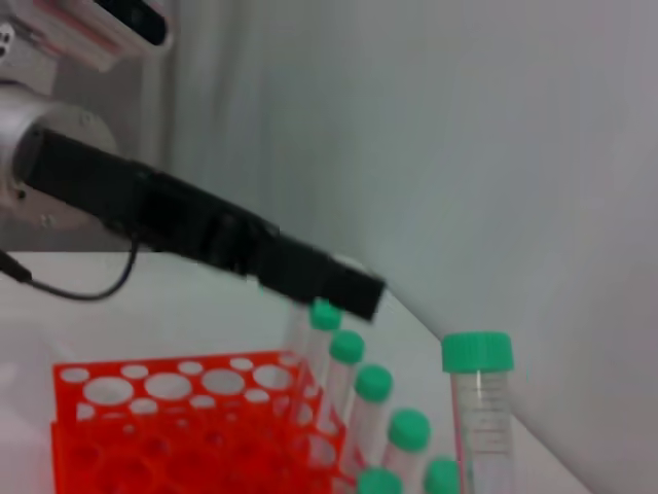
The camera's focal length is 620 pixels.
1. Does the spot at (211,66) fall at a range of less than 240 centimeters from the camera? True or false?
true
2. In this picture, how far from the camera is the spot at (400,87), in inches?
27.3 inches
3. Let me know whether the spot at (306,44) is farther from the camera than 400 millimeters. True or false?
true
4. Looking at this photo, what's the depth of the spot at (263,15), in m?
1.026 meters
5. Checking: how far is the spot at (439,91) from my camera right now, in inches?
25.0 inches
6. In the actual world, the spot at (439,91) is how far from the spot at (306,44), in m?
0.325 meters
